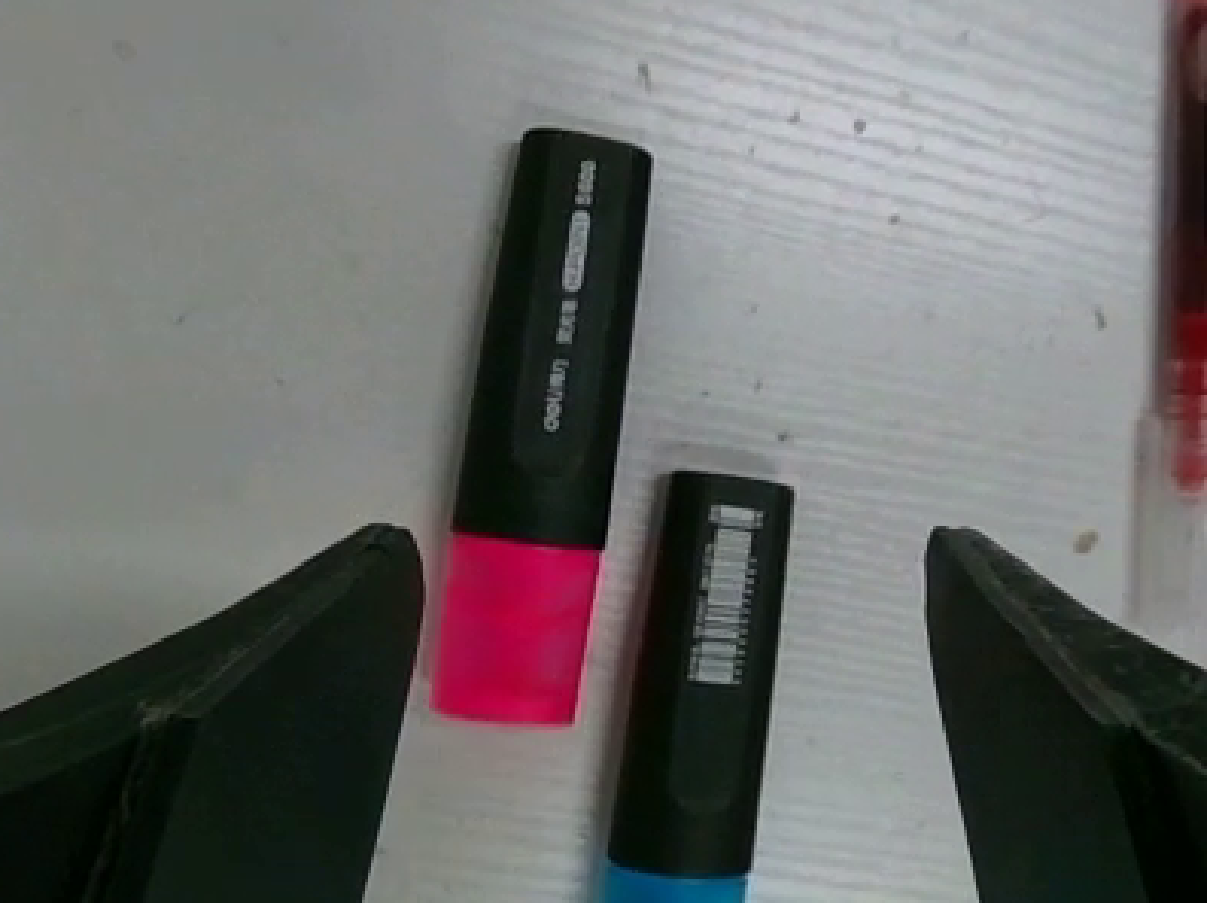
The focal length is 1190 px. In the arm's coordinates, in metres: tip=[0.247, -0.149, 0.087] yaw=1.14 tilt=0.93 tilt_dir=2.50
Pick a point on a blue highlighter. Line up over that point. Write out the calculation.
Blue highlighter: pixel (688, 755)
Spot straight below the gripper: (589, 518)
Gap right in the image: about 0.018 m
Gap up in the image: about -0.044 m
Image right, in the arm's axes = (cos(yaw), sin(yaw)) = (cos(1.14), sin(1.14)) = (0.418, 0.909)
Image up, in the arm's axes = (-sin(yaw), cos(yaw)) = (-0.909, 0.418)
Move = gap right * image right + gap up * image up = 0.018 * (0.418, 0.909) + (-0.044) * (-0.909, 0.418) = (0.048, -0.002) m
Goal = tip + move = (0.247, -0.149) + (0.048, -0.002) = (0.295, -0.151) m
Distance to move = sqrt(0.048^2 + (-0.002)^2) = 0.048 m
Lined up already (within 0.02 m)? 0.048 >= 0.02, so no
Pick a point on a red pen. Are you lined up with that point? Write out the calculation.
Red pen: pixel (1196, 223)
Spot straight below the gripper: (589, 518)
Gap right in the image: about 0.130 m
Gap up in the image: about 0.059 m
Image right, in the arm's axes = (cos(yaw), sin(yaw)) = (cos(1.14), sin(1.14)) = (0.418, 0.909)
Image up, in the arm's axes = (-sin(yaw), cos(yaw)) = (-0.909, 0.418)
Move = gap right * image right + gap up * image up = 0.130 * (0.418, 0.909) + 0.059 * (-0.909, 0.418) = (0.001, 0.143) m
Goal = tip + move = (0.247, -0.149) + (0.001, 0.143) = (0.248, -0.006) m
Distance to move = sqrt(0.001^2 + 0.143^2) = 0.143 m
Lined up (within 0.02 m)? 0.143 >= 0.02, so no
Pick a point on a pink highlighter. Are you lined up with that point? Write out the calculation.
Pink highlighter: pixel (542, 421)
Spot straight below the gripper: (589, 518)
Gap right in the image: about -0.008 m
Gap up in the image: about 0.017 m
Image right, in the arm's axes = (cos(yaw), sin(yaw)) = (cos(1.14), sin(1.14)) = (0.418, 0.909)
Image up, in the arm's axes = (-sin(yaw), cos(yaw)) = (-0.909, 0.418)
Move = gap right * image right + gap up * image up = -0.008 * (0.418, 0.909) + 0.017 * (-0.909, 0.418) = (-0.019, 0.000) m
Goal = tip + move = (0.247, -0.149) + (-0.019, 0.000) = (0.228, -0.149) m
Distance to move = sqrt((-0.019)^2 + 0.000^2) = 0.019 m
Lined up (within 0.02 m)? 0.019 < 0.02, so yes
